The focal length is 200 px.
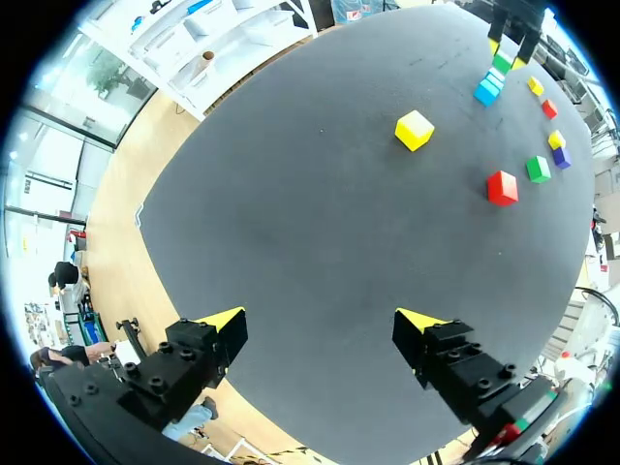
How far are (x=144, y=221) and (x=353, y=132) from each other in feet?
1.229

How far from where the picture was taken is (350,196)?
8.18 inches

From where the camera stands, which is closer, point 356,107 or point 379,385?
point 379,385

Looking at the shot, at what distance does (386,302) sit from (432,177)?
0.144 m

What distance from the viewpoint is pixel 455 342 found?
0.198 feet

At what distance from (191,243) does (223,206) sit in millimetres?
73

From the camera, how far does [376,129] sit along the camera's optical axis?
21.0cm

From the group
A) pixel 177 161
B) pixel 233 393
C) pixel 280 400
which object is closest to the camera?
pixel 280 400

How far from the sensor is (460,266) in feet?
0.589

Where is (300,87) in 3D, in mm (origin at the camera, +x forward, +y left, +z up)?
(234, 26, 213)

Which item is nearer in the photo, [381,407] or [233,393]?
[381,407]

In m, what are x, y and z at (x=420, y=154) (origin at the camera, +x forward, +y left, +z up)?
(0.198, -0.116, 0.094)

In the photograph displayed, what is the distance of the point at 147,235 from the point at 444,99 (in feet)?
1.703

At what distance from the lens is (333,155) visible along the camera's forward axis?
0.707 feet

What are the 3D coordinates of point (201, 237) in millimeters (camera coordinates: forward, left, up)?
(238, 156, -1)

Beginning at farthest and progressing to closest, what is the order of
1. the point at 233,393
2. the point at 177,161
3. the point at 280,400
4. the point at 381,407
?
the point at 233,393 > the point at 177,161 > the point at 280,400 > the point at 381,407

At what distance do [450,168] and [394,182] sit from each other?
2.99 inches

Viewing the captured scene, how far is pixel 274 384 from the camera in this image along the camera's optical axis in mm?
202

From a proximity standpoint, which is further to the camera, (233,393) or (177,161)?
(233,393)

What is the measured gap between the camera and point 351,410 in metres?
0.182

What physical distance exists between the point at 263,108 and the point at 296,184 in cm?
13.7

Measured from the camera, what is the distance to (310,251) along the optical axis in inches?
8.27

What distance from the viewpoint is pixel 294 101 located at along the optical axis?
0.764ft
